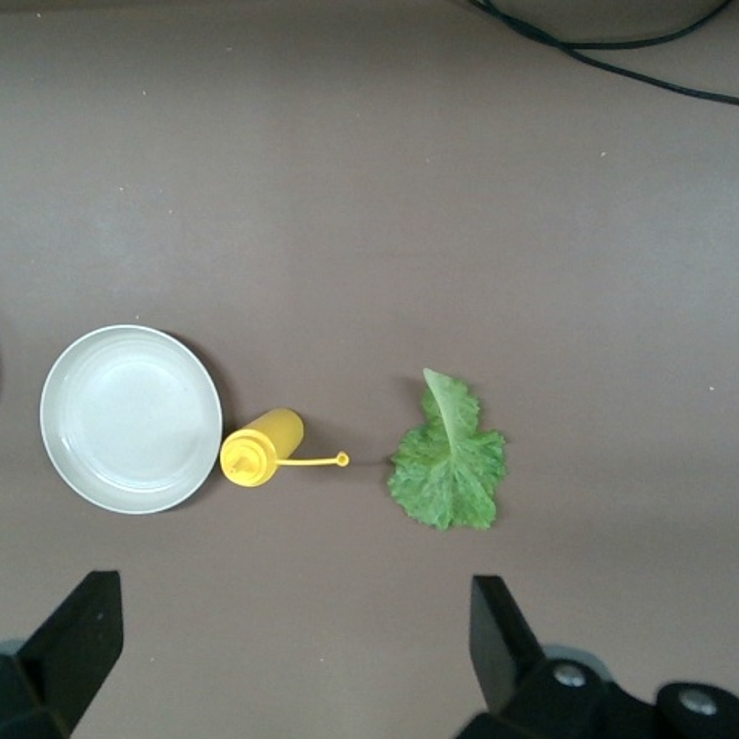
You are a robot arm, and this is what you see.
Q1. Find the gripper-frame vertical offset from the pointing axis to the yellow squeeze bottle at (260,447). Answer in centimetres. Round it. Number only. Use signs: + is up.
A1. -4

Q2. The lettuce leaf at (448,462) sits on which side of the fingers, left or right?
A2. right

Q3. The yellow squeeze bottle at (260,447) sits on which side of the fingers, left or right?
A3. left

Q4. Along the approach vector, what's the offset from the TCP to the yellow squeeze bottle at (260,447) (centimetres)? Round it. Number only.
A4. 31

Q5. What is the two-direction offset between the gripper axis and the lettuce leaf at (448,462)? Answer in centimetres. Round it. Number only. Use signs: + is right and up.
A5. [12, -8]

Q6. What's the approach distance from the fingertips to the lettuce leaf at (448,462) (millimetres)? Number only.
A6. 418

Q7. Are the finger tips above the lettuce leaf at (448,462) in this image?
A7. no

